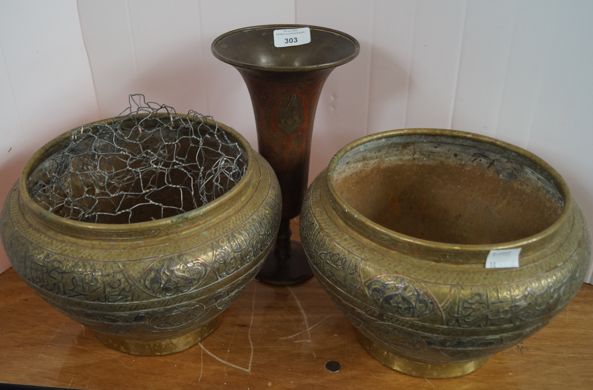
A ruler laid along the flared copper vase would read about 13 inches.
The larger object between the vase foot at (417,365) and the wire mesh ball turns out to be the wire mesh ball.
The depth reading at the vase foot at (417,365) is 33 inches.
